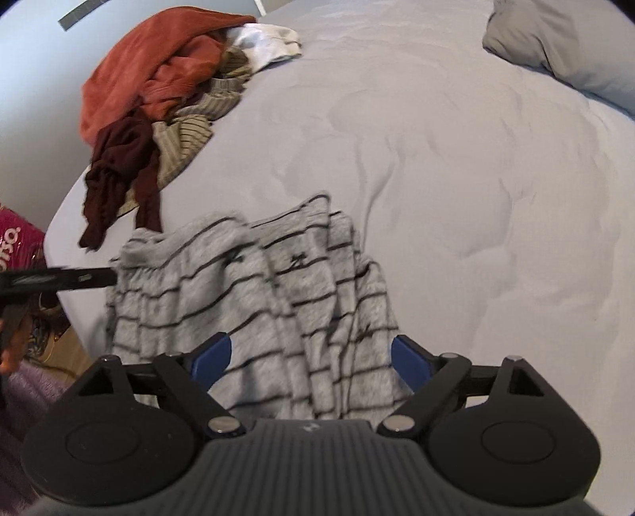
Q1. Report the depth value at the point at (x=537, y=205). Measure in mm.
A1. About 241mm.

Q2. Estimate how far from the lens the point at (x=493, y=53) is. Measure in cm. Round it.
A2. About 38cm.

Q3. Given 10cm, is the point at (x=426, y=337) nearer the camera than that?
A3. No.

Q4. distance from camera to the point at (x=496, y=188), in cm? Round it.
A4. About 26cm.

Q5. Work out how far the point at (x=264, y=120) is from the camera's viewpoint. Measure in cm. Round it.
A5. About 41cm.

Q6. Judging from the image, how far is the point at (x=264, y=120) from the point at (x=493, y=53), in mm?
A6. About 459mm.

